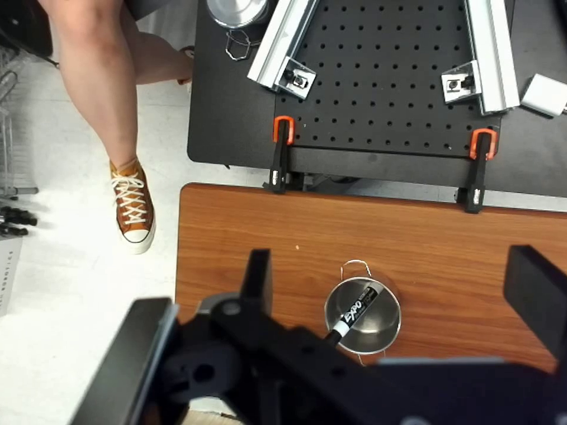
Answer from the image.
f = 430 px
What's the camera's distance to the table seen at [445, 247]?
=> ~22.2 in.
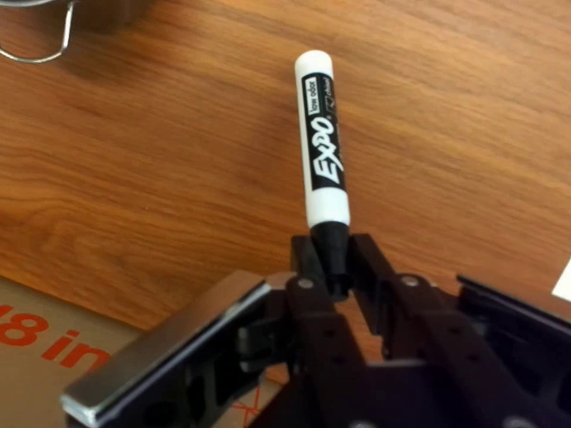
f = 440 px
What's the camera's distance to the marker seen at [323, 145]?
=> ~7.0 in.
